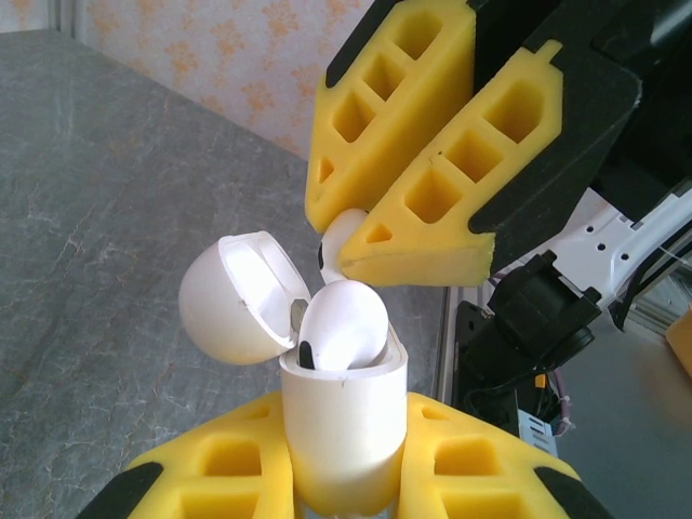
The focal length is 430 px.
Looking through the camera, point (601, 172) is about 12.4cm away.
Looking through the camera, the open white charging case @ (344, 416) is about 6.2cm away.
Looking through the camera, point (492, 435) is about 7.0cm away.
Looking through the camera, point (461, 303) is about 54.3cm away.
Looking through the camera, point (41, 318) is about 31.4cm away.
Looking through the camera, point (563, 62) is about 8.2cm away.
